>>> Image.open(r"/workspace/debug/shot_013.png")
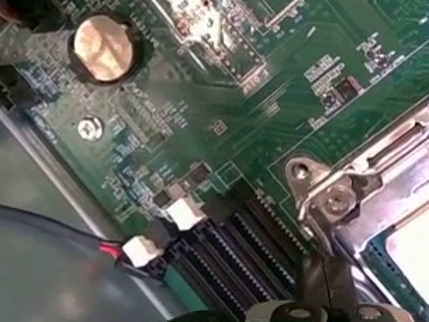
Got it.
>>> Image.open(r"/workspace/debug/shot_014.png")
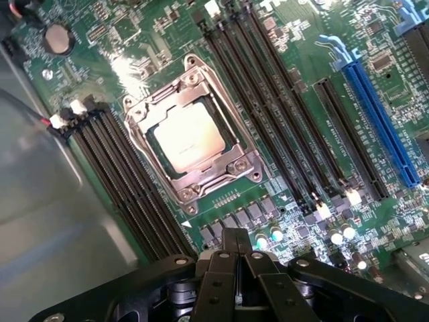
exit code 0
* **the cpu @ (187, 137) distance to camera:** 18.8cm
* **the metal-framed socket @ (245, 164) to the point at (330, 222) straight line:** 7.5cm
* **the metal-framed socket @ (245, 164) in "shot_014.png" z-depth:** 18.7cm
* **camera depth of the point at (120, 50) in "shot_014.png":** 19.3cm
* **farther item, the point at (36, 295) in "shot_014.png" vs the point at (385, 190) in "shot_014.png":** the point at (385, 190) in "shot_014.png"
